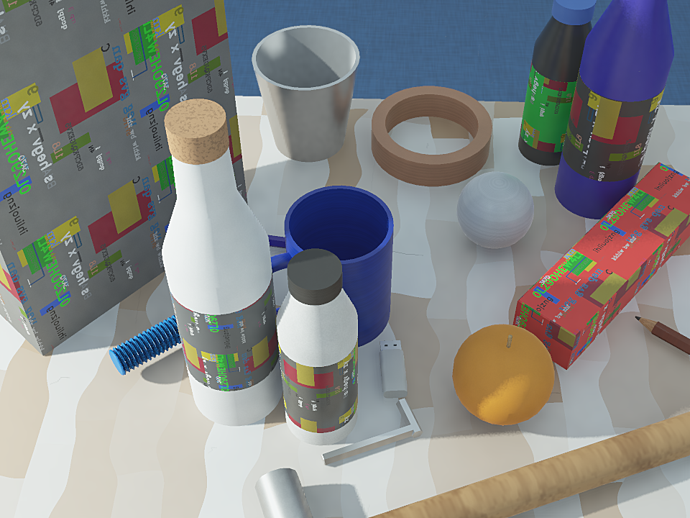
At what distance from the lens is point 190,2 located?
58.9 centimetres

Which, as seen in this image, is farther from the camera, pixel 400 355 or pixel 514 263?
pixel 514 263

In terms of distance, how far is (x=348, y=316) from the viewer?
541 mm

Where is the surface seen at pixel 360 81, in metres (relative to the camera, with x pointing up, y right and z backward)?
(0.356, 0.031, -1.933)

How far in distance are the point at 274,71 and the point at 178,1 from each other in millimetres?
207

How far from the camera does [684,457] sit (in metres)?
0.595

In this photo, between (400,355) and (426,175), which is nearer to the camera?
(400,355)

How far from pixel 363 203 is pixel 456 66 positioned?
1.382 metres

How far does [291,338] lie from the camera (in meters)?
0.539

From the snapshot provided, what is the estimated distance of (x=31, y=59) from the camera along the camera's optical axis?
0.524 metres

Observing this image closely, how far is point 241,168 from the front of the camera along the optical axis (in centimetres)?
71.4

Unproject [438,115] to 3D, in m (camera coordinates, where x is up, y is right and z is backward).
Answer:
(0.123, 0.080, -0.825)

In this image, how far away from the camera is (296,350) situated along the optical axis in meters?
0.542

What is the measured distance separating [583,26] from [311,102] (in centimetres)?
20.8

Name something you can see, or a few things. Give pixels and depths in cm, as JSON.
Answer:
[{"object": "box", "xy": [607, 265], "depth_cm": 66.1}, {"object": "cup", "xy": [307, 110], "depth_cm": 73.8}]

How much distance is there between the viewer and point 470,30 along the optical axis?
2.046 metres

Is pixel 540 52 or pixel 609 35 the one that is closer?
pixel 609 35

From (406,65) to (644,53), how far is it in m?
1.359
